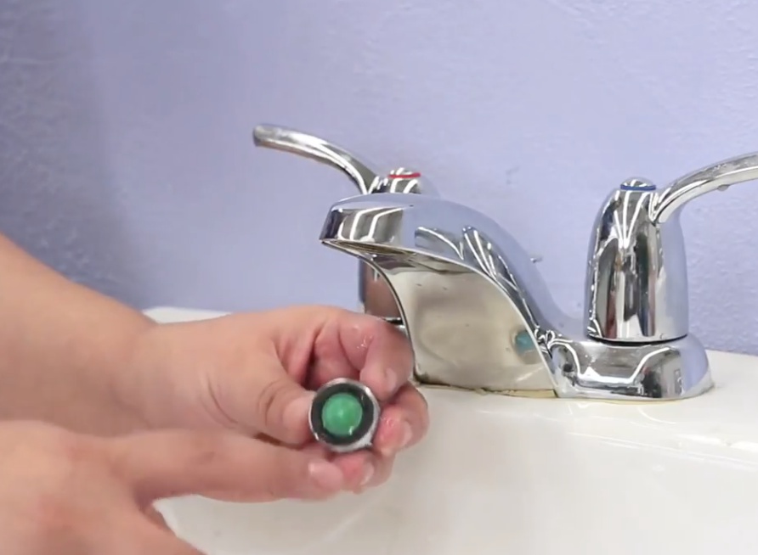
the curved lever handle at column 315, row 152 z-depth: 51 cm
